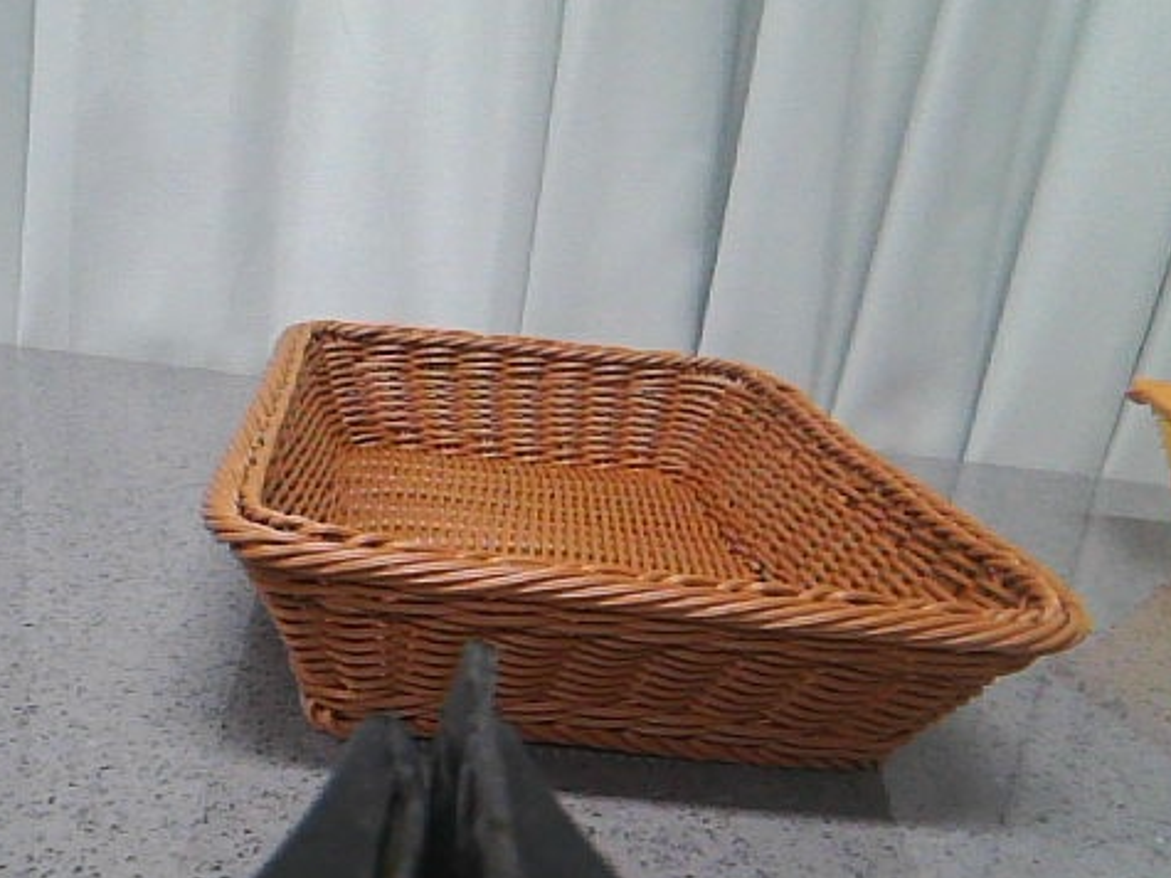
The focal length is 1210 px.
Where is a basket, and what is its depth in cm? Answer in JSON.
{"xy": [632, 526], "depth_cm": 53.5}
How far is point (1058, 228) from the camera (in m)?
0.762
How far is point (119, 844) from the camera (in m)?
0.284
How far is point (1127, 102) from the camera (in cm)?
73.5
